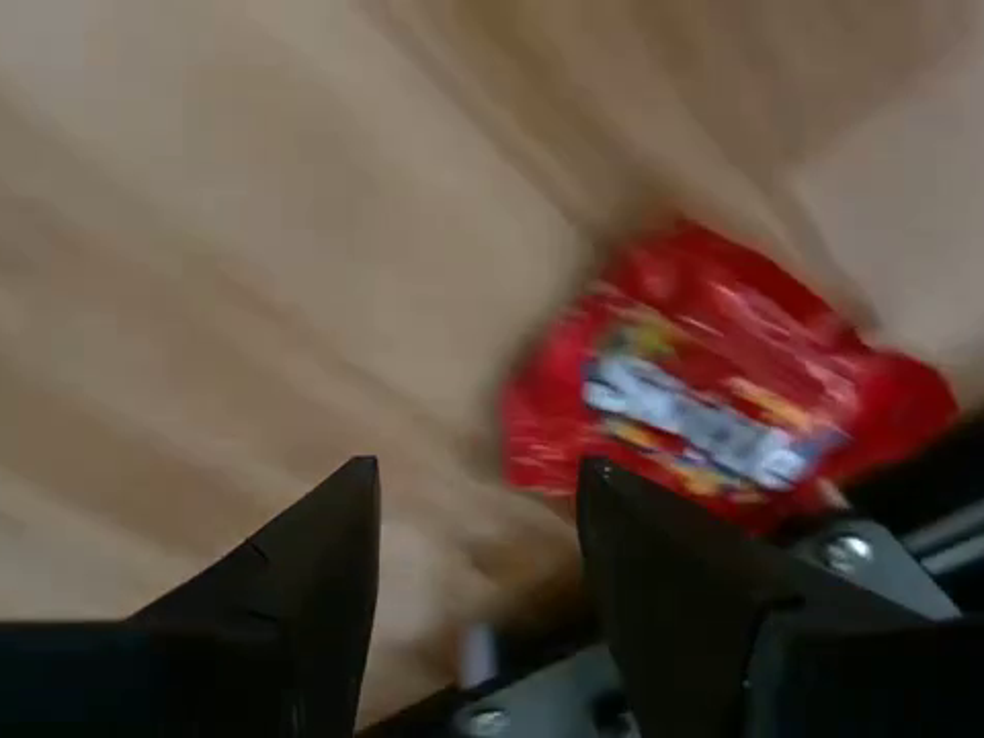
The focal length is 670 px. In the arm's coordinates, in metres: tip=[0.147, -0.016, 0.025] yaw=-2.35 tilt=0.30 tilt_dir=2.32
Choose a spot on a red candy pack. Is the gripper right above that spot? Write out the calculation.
Red candy pack: at (720, 400)
Going straight down, the gripper lands at: (478, 350)
Offset right in the picture: about 0.050 m
Offset up in the picture: about -0.007 m
Picture right, in the arm's axes = (cos(yaw), sin(yaw)) = (cos(-2.35), sin(-2.35)) = (-0.703, -0.711)
Picture up, in the arm's axes = (-sin(yaw), cos(yaw)) = (0.711, -0.703)
Move = offset right * picture right + offset up * picture up = 0.050 * (-0.703, -0.711) + (-0.007) * (0.711, -0.703) = (-0.040, -0.031) m
Target = tip + move = (0.147, -0.016) + (-0.040, -0.031) = (0.107, -0.047) m
Distance to move = sqrt((-0.040)^2 + (-0.031)^2) = 0.051 m
Lined up (within 0.02 m)? 0.051 >= 0.02, so no
